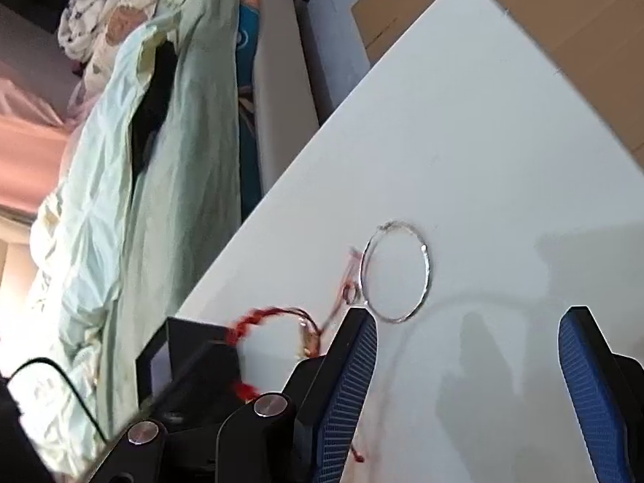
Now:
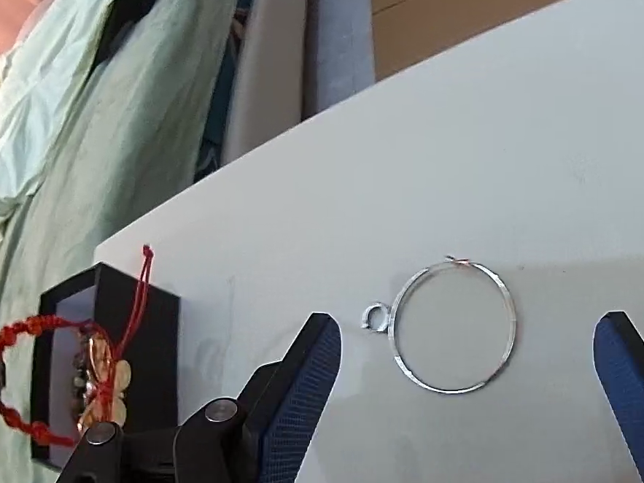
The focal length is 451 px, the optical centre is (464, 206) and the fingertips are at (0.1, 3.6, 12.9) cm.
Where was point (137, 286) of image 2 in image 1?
[200, 328]
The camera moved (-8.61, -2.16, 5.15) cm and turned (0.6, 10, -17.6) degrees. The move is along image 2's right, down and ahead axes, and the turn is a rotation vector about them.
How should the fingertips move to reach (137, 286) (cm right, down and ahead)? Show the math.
Same point in image 1: (200, 328)
Lens distortion: large, but it has little effect on this depth
Without the rotation = (200, 328) rotated by (-0.6, -10, 17.6) degrees = (51, 239)
Disparity in x = 51 − 137 = -86 px
Pixels from centre = 51 − 464 = -413 px
Depth = (focal length × move right − pixels from centre × move ahead) / disparity = (451 × (-8.61) − (-413) × 5.15) / (-86) = (-3883.11 − (-2126.95)) / (-86) = -1756.16 / (-86) = 20.4 cm
Right of the camera ≈ -18.6 cm
Down from the camera ≈ 4.5 cm
From the fingertips = (right, down, depth) − fingertips = (-18.6, 4.5, 20.4) − (0.1, 3.6, 12.9) = (-18.7, 0.9, 7.5) cm
Between the fingers? no
